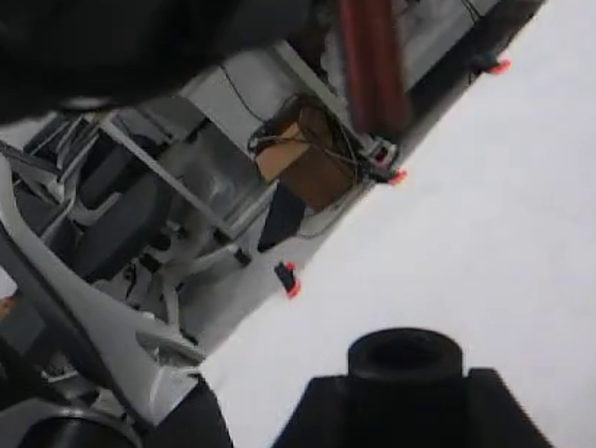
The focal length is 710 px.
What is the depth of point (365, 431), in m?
0.10
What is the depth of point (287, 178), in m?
2.46
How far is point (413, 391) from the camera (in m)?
0.10
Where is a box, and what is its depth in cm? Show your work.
Pixel: (319, 178)
Edge pixels: (279, 134), (352, 187)
Span in pixels = sqrt((352 - 279)^2 + (187 - 134)^2) = 90 px
Physical span: about 31.3 cm
Distance from the camera = focal length * physical span / span in pixels = 710 * 31.3 / 90 = 246.9 cm
